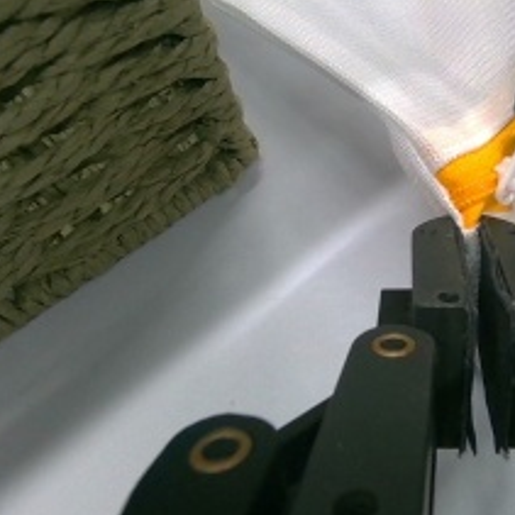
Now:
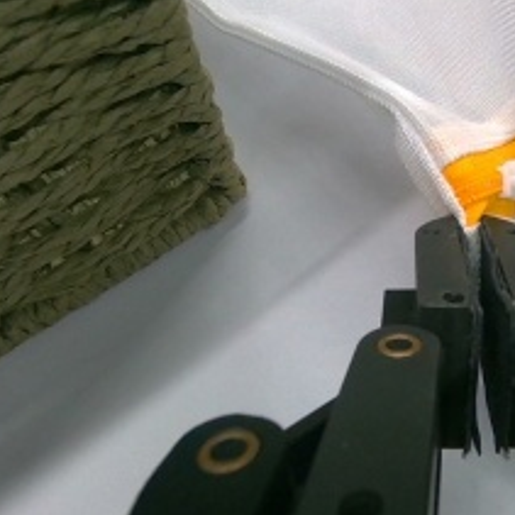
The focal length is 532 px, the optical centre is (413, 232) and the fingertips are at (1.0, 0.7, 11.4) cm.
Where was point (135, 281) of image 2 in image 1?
[149, 248]
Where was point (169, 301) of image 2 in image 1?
[185, 269]
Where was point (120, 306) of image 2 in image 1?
[136, 273]
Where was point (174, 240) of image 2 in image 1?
[186, 206]
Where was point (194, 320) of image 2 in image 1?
[212, 287]
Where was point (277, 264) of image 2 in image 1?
[293, 228]
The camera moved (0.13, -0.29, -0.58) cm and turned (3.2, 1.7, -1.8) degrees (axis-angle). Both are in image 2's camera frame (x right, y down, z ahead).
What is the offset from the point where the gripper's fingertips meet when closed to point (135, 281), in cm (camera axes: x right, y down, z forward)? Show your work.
Same point in image 1: (149, 248)
Lens distortion: small
Corrected for the turn = (149, 248) rotated by (-3.2, -1.7, 1.8) degrees = (127, 270)
Shift in y = 270 - 281 = -11 px
Pixels from centre = 270 - 232 = 38 px
Depth = (focal length * move down - pixels from centre * move ahead) / shift = (532 * (-0.29) - 38 * (-0.58)) / (-11) = (-154.28 - (-22.04)) / (-11) = -132.24 / (-11) = 12.0 cm
Right of the camera = (x - centre x) * depth / focal length = (135 - 413) * 12.0 / 532 = -6.3 cm
Down from the camera = (y - centre y) * depth / focal length = (281 - 232) * 12.0 / 532 = 1.1 cm
From the fingertips = (right, down, depth) - fingertips = (-6.3, 1.1, 12.0) - (1.0, 0.7, 11.4) = (-7.3, 0.4, 0.6) cm
If I closed now, would that point be between the fingertips? no
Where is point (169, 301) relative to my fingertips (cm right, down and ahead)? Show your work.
Same point in image 1: (185, 269)
Lens distortion: small
Corrected for the turn = (185, 269) rotated by (-3.2, -1.7, 1.8) degrees = (163, 292)
Shift in y = 292 - 301 = -9 px, too small to triangulate
Depth by eye ~ 12.1 cm
Right of the camera = (x - centre x) * depth / focal length = (169 - 413) * 12.1 / 532 = -5.5 cm
Down from the camera = (y - centre y) * depth / focal length = (301 - 232) * 12.1 / 532 = 1.6 cm
From the fingertips = (right, down, depth) - fingertips = (-5.5, 1.6, 12.1) - (1.0, 0.7, 11.4) = (-6.5, 0.9, 0.7) cm
If I closed now, would that point be between the fingertips? no
